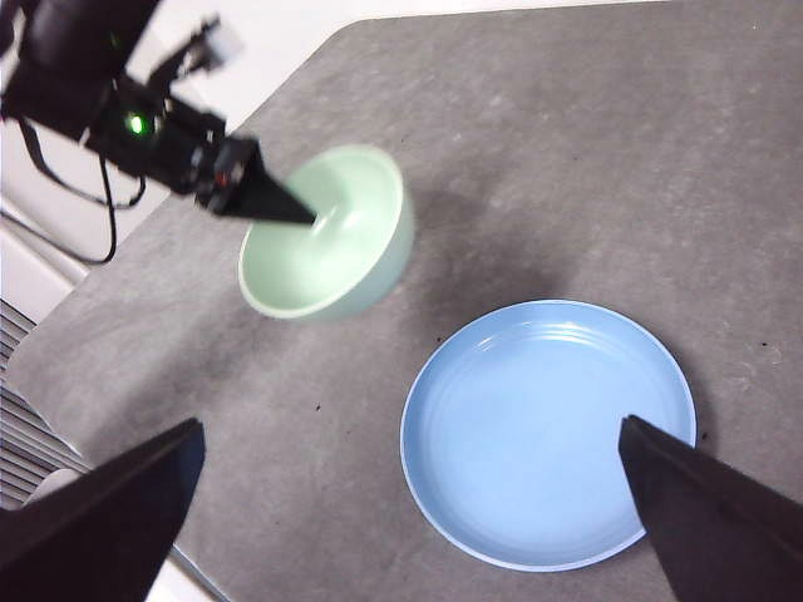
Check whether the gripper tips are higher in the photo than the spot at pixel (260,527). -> Yes.
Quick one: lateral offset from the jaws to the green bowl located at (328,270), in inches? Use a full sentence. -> The side offset from the fingertips to the green bowl works out to 2.7 in left.
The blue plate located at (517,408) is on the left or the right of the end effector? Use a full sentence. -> For alignment with the blue plate, the direction of travel is right.
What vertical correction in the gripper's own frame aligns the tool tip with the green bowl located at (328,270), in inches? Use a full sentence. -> The up/down offset of the green bowl located at (328,270) from the tool axis, in the tool frame, is 2.8 in down.
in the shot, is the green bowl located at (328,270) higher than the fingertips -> Yes.
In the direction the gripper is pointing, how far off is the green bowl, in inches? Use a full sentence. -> Along the tool axis, the green bowl sits beyond the tool tip by 13.0 in.
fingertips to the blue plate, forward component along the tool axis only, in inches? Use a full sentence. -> Looking down the gripper's axis, the fingertips are behind the blue plate by 10.0 in.
